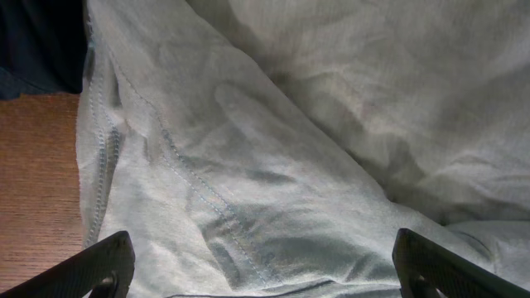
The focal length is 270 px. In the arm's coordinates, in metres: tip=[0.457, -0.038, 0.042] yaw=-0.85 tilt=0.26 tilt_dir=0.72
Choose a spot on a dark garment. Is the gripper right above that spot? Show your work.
Dark garment: at (43, 40)
Spot straight below the gripper: (263, 200)
Error right in the image ≈ -0.083 m
Error up in the image ≈ 0.072 m
Image right, in the arm's axes = (cos(yaw), sin(yaw)) = (cos(-0.85), sin(-0.85)) = (0.660, -0.751)
Image up, in the arm's axes = (-sin(yaw), cos(yaw)) = (0.751, 0.660)
Move = error right × image right + error up × image up = -0.083 × (0.660, -0.751) + 0.072 × (0.751, 0.660) = (-0.001, 0.110) m
Goal = tip + move = (0.457, -0.038) + (-0.001, 0.110) = (0.456, 0.072) m
Distance to move = √((-0.001)² + 0.110²) = 0.110 m
Lined up (within 0.02 m)? 0.110 ≥ 0.02, so no
